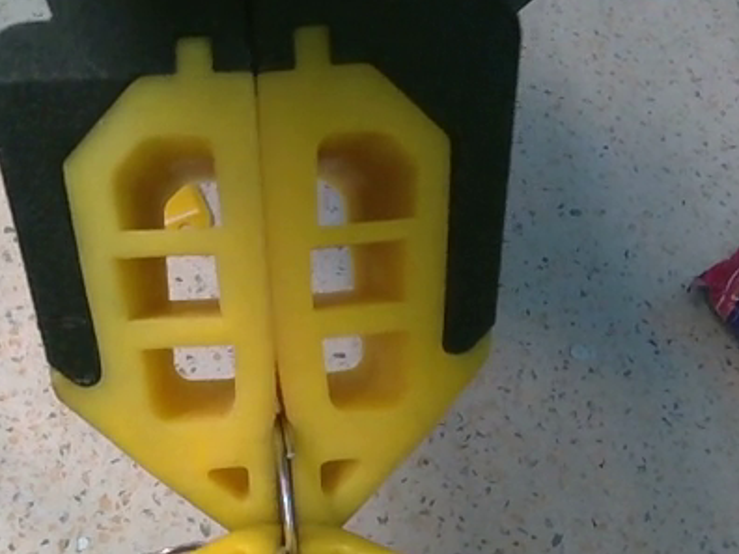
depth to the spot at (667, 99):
14.4 inches
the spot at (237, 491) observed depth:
3.5 inches
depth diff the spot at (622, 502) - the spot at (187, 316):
7.4 inches
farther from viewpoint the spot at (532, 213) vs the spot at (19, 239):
the spot at (532, 213)
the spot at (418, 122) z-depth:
3.0 inches
